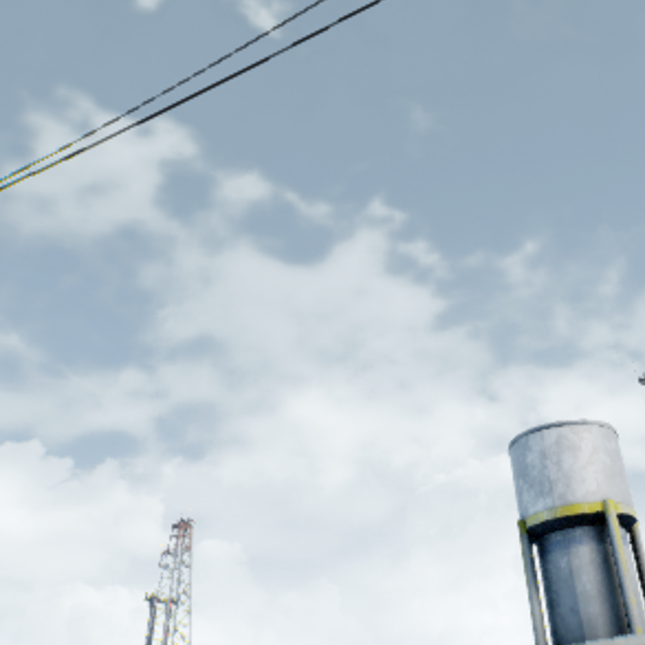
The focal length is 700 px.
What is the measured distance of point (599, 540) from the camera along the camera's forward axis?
908 inches

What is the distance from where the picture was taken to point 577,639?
2207cm

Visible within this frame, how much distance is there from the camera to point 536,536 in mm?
24535

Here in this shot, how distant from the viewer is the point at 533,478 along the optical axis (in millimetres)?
24637

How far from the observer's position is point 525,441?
25.5 m

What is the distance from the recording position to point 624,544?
23326mm
